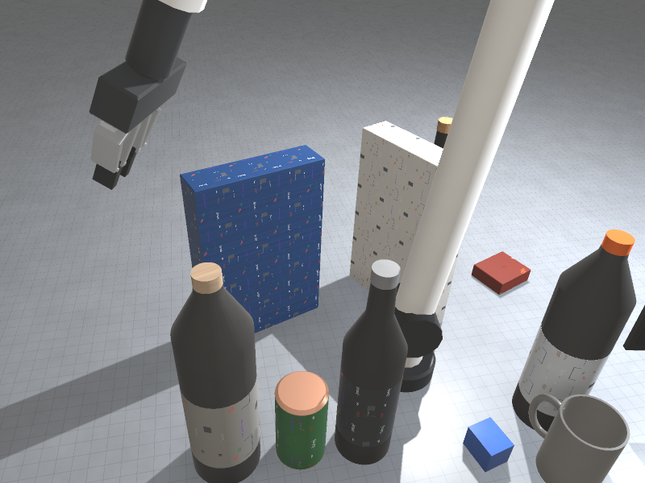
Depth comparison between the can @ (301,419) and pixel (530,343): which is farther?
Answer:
Pixel (530,343).
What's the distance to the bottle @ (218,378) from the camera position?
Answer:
Approximately 542 millimetres.
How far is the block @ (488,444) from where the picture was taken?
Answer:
Approximately 679 millimetres.
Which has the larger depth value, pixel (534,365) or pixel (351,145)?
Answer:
Pixel (351,145).
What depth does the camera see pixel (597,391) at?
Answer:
Approximately 804 millimetres.
